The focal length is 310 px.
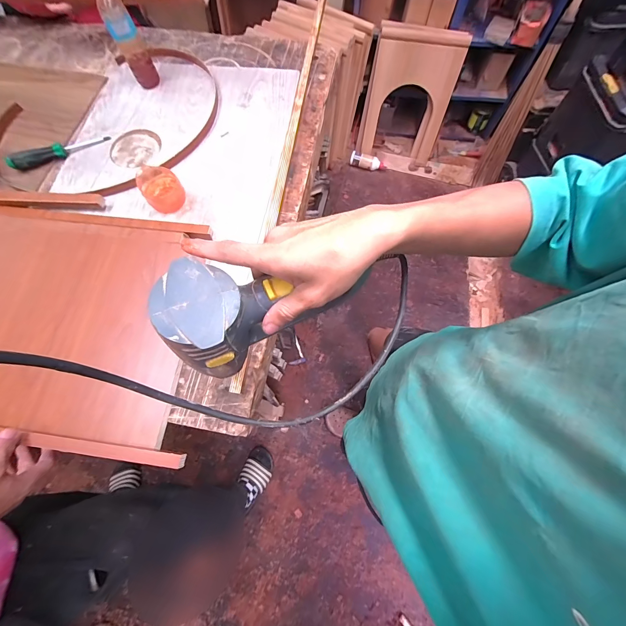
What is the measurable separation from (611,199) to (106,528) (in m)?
0.870

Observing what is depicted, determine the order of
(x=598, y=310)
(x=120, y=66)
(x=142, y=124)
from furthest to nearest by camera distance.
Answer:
(x=120, y=66) → (x=142, y=124) → (x=598, y=310)

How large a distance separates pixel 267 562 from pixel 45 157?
4.503 feet

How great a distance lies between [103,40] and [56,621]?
126.9cm

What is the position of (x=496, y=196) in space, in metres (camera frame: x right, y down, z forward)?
(0.169, -0.108, 0.282)

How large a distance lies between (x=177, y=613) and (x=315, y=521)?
1.756 ft

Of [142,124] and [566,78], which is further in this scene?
[566,78]

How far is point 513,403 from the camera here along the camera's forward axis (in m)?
0.252

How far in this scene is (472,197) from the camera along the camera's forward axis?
27.9 centimetres

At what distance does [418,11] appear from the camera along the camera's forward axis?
125.8cm

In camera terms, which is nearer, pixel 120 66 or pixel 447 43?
pixel 120 66

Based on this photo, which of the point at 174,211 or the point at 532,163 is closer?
the point at 174,211

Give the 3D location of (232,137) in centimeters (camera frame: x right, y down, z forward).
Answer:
(-18.1, -39.7, 69.0)

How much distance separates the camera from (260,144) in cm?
69.0

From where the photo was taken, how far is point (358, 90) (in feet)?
4.986

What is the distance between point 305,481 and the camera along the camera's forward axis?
120.9 cm

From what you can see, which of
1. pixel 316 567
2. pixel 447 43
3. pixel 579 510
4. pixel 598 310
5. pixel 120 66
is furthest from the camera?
pixel 447 43

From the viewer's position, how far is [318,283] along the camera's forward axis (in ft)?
0.826

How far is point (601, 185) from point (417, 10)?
1.521 metres

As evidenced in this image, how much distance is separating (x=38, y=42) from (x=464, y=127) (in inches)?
72.38

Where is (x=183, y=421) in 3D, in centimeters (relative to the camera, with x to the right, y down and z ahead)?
(-20.9, 17.6, 49.2)

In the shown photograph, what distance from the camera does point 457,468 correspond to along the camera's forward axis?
0.919ft

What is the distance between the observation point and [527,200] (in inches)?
11.04
